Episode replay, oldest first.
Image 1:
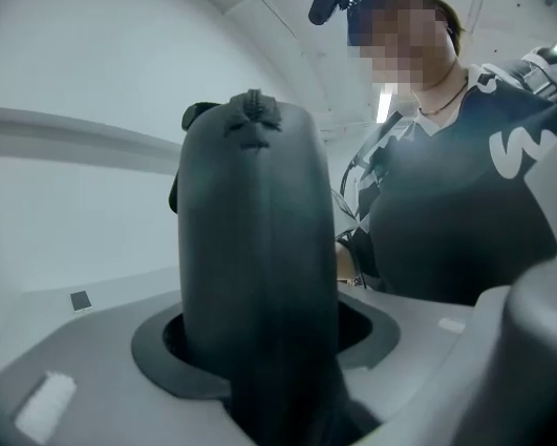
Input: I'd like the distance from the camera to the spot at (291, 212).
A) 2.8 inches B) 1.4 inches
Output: A
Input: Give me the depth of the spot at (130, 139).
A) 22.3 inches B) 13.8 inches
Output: A
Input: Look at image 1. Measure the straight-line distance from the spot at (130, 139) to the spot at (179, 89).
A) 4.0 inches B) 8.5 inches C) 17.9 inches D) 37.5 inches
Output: C
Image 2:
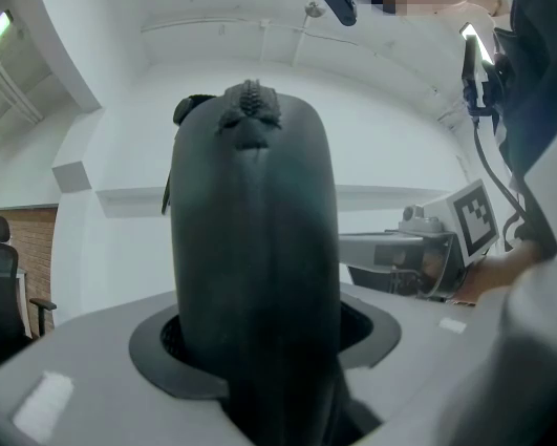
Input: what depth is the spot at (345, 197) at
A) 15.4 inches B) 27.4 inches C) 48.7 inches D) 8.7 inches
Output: C
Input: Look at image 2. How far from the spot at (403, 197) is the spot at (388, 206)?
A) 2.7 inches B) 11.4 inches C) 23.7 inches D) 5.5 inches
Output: B
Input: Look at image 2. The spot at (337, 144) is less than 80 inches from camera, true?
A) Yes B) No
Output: A
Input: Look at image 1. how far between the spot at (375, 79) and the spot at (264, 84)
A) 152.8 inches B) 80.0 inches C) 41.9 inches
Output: B
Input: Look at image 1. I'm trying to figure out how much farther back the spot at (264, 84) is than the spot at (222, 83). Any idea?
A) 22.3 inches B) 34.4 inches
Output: A
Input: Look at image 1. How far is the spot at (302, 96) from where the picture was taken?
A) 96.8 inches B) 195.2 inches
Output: A
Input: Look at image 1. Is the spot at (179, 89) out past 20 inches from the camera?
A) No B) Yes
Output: B
